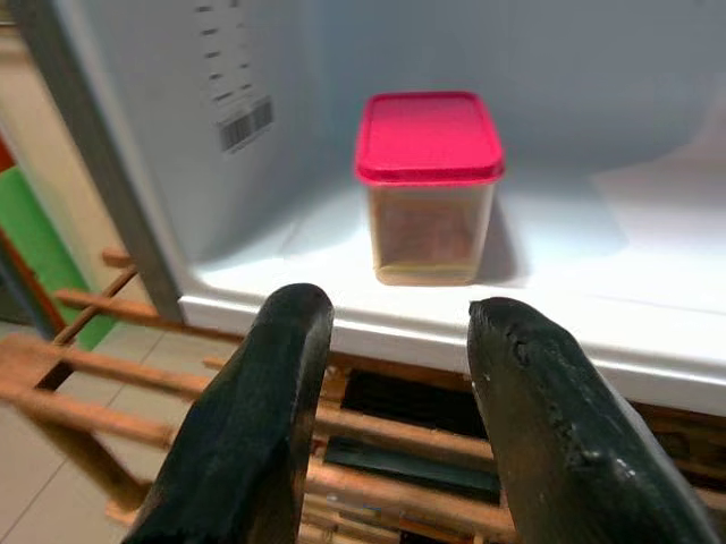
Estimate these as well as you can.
1. What is the true length of the container seen at 428,187, not its size in pixels? (in mm) Digits only.
97
2. For a two-finger grasp, how wide is the container seen at 428,187? (in mm) Digits only.
50
3. Checking: how far is the container seen at 428,187 from my camera right now? (in mm) Digits only.
177
